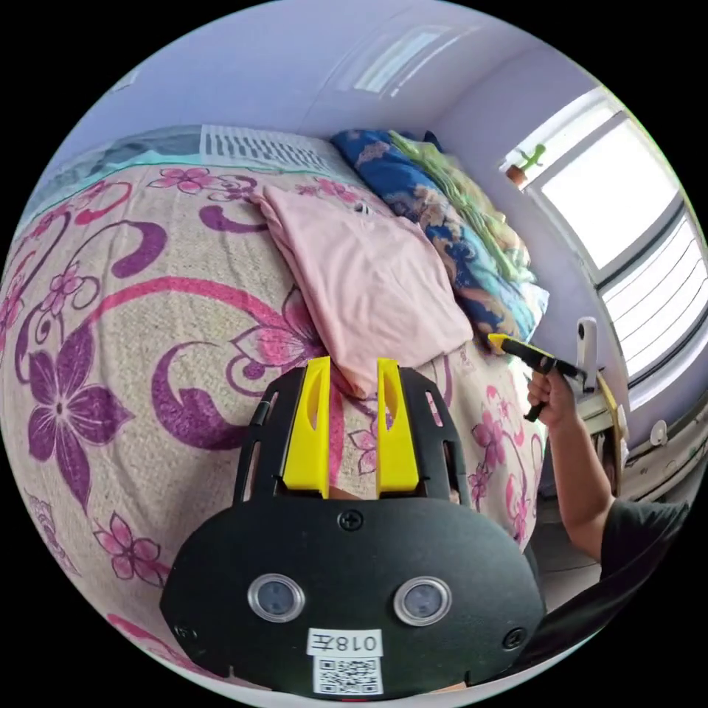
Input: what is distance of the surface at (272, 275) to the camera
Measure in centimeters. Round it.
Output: 23 centimeters
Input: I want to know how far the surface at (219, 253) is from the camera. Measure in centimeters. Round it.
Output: 20 centimeters
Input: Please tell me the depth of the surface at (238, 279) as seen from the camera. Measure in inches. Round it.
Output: 8 inches
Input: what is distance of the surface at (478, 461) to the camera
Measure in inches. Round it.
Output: 12 inches
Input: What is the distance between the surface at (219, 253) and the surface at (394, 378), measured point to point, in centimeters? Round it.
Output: 25 centimeters
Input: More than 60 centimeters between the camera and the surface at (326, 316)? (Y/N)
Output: N
